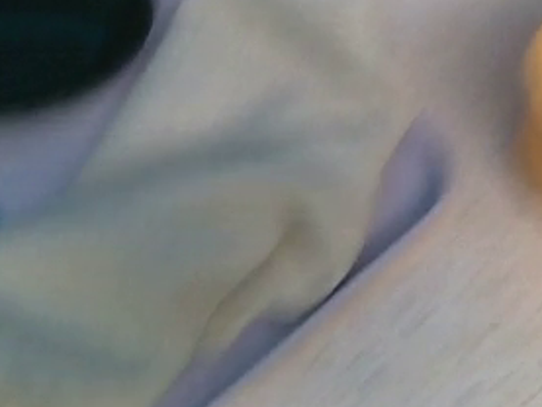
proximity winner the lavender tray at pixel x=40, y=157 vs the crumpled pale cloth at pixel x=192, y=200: The crumpled pale cloth
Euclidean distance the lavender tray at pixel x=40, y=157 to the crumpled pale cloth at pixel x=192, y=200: 10 cm
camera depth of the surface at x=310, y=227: 29 cm
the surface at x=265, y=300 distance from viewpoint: 29 cm
